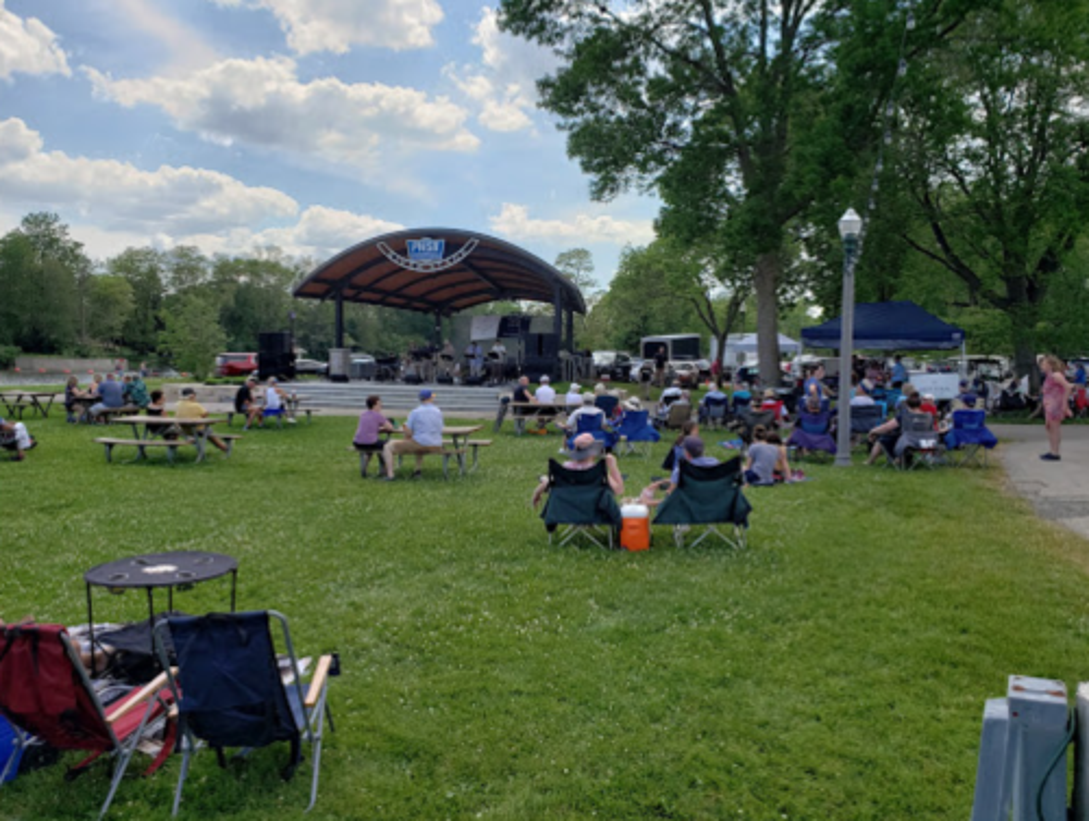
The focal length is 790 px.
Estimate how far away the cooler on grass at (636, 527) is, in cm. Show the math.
Opposite edges: (635, 502), (635, 551)
Real size: about 41.6 cm
Apparent size = 551 - 502 = 49 px
Distance = focal length * real size / apparent size = 790 * 41.6 / 49 = 670.7 cm
